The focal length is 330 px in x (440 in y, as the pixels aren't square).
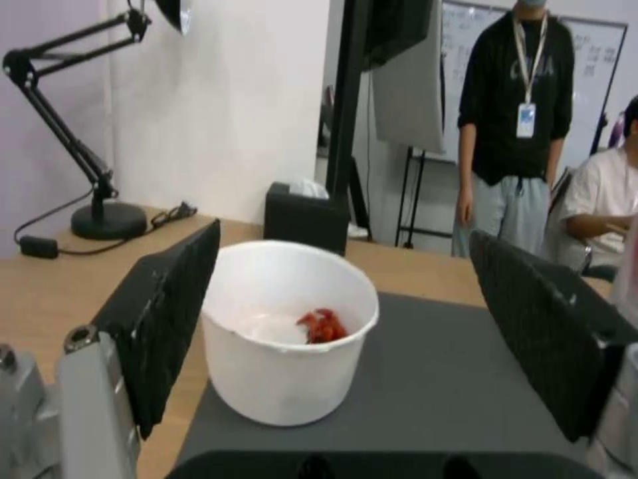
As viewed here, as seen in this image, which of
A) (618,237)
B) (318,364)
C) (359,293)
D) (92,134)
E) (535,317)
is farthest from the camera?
(618,237)

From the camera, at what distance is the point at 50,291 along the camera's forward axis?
0.514 m

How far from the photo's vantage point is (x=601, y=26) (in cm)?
246.3

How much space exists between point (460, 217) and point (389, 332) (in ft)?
4.284

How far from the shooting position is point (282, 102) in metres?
0.830

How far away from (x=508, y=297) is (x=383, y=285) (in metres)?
0.595

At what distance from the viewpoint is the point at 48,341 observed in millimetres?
424

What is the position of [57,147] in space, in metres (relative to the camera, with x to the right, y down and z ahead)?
(-0.683, -0.176, 0.833)

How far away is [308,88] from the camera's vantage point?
821mm

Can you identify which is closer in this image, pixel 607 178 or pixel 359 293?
pixel 359 293

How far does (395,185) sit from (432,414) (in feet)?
8.548

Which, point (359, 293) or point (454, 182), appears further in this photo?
point (454, 182)

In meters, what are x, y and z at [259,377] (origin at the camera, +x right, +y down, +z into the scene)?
(-0.063, 0.111, 0.339)

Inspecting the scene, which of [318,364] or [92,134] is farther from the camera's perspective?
[92,134]

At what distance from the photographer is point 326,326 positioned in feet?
1.565

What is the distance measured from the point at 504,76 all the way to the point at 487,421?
159.5 centimetres

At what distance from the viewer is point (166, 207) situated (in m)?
0.892

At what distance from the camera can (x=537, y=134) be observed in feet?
5.272

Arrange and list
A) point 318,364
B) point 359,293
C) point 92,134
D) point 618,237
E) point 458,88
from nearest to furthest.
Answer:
point 318,364, point 359,293, point 92,134, point 618,237, point 458,88

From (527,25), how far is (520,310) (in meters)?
1.943

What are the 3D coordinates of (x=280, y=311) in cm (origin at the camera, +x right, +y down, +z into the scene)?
(-6.2, 8.8, 51.6)

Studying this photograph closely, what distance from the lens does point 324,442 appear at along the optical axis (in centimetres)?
35.2

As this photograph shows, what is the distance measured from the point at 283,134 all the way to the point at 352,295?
0.481 metres
